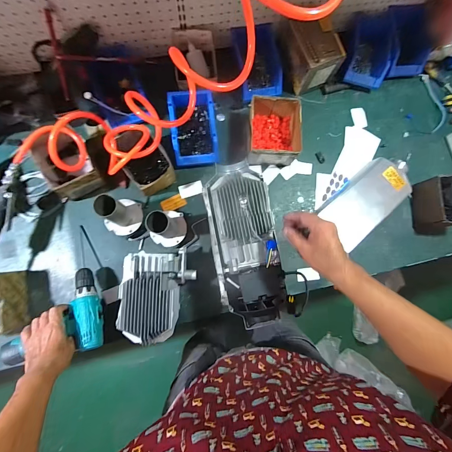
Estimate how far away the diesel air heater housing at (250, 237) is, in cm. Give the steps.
Edges: (230, 169), (259, 323)
Real size ≈ 35.0 cm
Apparent size = sqrt((259 - 230)^2 + (323 - 169)^2) = 157 px
Focal length ≈ 270 px
Depth = focal length * real size / apparent size = 270 * 35.0 / 157 = 60.2 cm
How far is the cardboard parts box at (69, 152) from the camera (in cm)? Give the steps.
Edges: (32, 157), (108, 157)
Real size ≈ 18.9 cm
Apparent size = 108 - 32 = 76 px
Depth = focal length * real size / apparent size = 270 * 18.9 / 76 = 67.1 cm
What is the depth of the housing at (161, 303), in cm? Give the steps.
Edges: (143, 250), (143, 346)
Real size ≈ 23.2 cm
Apparent size = 346 - 250 = 96 px
Depth = focal length * real size / apparent size = 270 * 23.2 / 96 = 65.2 cm
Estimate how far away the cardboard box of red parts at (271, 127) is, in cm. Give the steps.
Edges: (278, 97), (278, 166)
Real size ≈ 19.3 cm
Apparent size = 166 - 97 = 69 px
Depth = focal length * real size / apparent size = 270 * 19.3 / 69 = 75.5 cm
